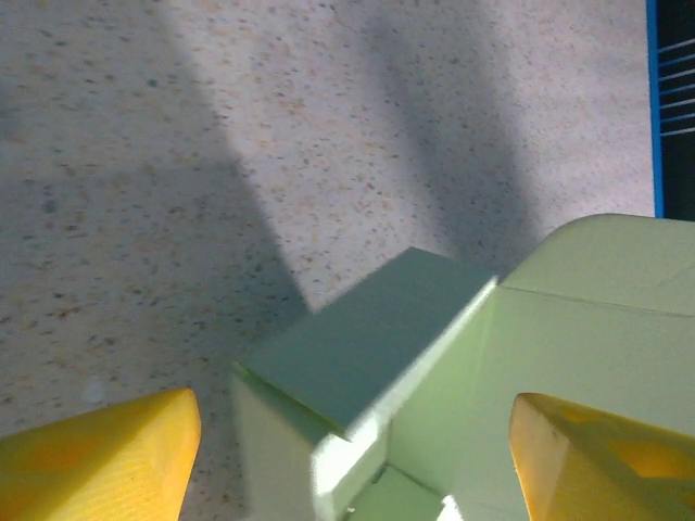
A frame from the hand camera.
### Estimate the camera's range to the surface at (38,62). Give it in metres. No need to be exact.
0.15 metres.

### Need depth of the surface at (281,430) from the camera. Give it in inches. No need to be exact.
4 inches.

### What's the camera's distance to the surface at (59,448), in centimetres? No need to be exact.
7 centimetres.

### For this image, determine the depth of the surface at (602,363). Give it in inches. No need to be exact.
6 inches.

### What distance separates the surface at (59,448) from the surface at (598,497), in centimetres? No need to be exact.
9 centimetres.

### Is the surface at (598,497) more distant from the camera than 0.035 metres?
Yes.

